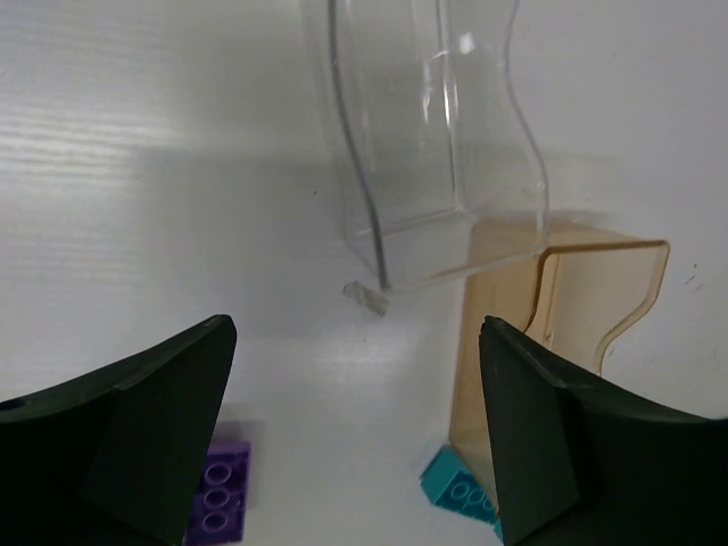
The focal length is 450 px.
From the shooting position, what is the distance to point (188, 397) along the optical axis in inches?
4.40

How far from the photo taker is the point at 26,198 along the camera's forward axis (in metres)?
0.185

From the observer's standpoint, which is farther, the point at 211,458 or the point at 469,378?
the point at 469,378

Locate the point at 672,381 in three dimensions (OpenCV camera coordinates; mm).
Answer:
(255, 86, 364)

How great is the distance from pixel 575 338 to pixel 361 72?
0.749 feet

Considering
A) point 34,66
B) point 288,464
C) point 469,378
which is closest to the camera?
point 34,66

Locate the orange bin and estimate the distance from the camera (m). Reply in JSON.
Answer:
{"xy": [570, 330], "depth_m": 0.308}

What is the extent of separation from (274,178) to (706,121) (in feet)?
0.927

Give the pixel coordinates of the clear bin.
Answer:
[432,137]

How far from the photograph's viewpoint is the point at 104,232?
0.198 metres

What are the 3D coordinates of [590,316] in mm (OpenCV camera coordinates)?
(159, 28, 310)

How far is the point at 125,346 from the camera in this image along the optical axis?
0.216m

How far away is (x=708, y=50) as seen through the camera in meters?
0.271

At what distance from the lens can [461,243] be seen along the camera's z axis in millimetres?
258

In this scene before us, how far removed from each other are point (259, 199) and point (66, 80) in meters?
0.089

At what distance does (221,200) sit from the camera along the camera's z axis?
20.9 cm

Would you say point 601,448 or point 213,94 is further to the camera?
point 213,94

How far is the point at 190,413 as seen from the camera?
0.113m

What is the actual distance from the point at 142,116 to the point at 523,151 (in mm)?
196
